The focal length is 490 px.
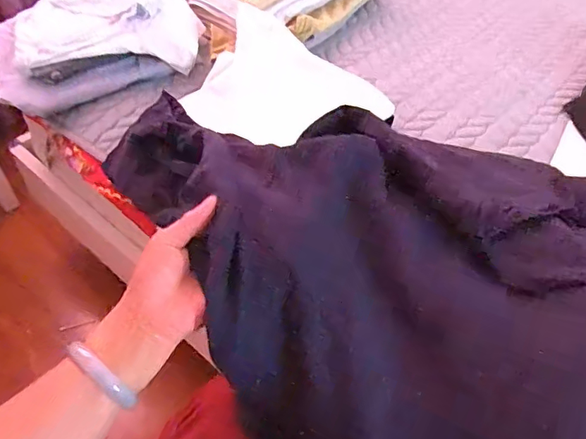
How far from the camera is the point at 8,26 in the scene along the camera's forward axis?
83.4 cm

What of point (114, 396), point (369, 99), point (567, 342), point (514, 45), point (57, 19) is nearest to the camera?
point (114, 396)

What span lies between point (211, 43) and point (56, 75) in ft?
0.82

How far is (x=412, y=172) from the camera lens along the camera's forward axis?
49.6 cm

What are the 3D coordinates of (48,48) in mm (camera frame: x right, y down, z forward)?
(-375, -262, 734)

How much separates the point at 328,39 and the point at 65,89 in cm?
45.5

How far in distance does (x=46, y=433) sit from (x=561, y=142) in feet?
2.24

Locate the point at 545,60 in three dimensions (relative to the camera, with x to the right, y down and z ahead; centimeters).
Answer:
(43.8, -27.8, 86.2)

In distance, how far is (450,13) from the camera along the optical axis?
0.98 meters

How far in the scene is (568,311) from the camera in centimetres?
43.0

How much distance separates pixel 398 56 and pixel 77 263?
27.51 inches

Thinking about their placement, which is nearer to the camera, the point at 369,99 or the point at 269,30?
the point at 369,99

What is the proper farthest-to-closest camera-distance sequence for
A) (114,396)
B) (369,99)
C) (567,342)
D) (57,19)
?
1. (57,19)
2. (369,99)
3. (567,342)
4. (114,396)

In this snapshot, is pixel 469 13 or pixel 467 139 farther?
pixel 469 13

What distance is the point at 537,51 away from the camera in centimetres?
88.8

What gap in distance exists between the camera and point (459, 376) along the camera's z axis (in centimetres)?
45.7

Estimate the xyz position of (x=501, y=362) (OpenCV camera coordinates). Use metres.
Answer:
(0.185, 0.127, 0.444)

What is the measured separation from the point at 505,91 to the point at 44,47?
719 mm

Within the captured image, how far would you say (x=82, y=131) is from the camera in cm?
72.0

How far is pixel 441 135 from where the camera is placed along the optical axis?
684 millimetres

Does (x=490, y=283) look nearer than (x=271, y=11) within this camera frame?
Yes

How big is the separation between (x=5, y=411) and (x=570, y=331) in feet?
1.51

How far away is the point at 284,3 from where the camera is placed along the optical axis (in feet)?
2.71
